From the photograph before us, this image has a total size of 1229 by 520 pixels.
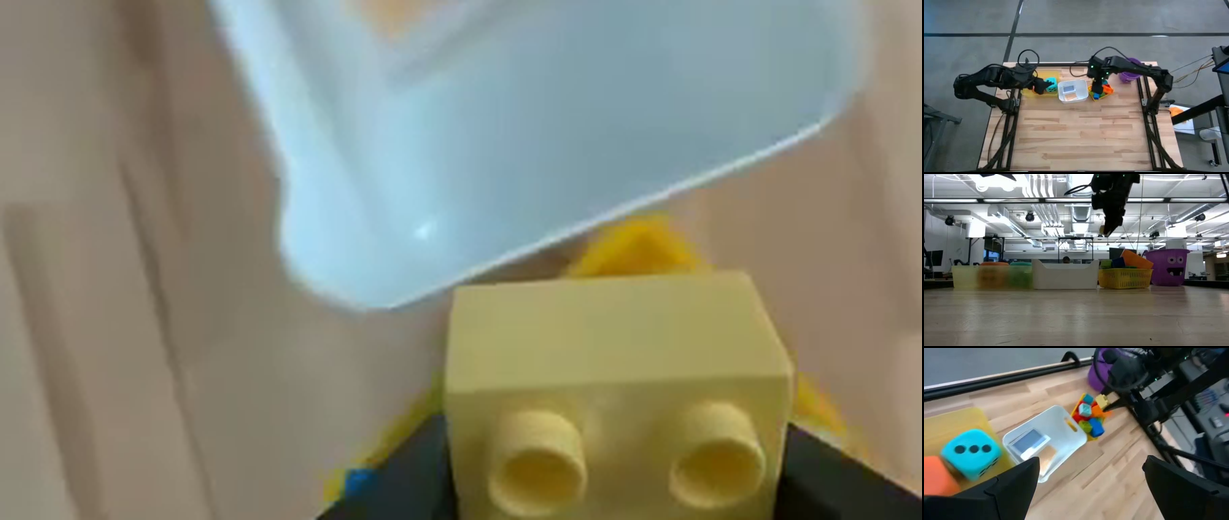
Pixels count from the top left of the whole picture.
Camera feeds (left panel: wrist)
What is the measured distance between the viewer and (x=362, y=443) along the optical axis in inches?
11.03

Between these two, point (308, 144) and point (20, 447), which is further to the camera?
point (20, 447)

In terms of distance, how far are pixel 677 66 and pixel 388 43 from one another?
8.7cm

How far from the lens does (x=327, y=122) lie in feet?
0.921

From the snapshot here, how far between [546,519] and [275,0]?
0.221 metres

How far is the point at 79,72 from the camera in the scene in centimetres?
29.7

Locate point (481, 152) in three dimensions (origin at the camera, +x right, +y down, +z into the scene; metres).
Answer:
(0.007, -0.033, 0.275)

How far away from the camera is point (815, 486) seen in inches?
3.10

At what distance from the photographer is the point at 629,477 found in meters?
0.082

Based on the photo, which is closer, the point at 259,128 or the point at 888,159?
the point at 888,159

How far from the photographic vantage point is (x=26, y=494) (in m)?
0.293

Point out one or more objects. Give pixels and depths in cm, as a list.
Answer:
- white tray [567, 103]: 27.2 cm
- pale yellow four-stud block [619, 453]: 8.1 cm

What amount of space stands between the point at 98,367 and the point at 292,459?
0.229 ft

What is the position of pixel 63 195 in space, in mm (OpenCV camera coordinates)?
(-127, -20, 296)

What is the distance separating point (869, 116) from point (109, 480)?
0.880 ft

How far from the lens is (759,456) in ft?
0.255

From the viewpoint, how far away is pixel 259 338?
28.6 cm

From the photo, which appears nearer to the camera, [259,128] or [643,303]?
[643,303]
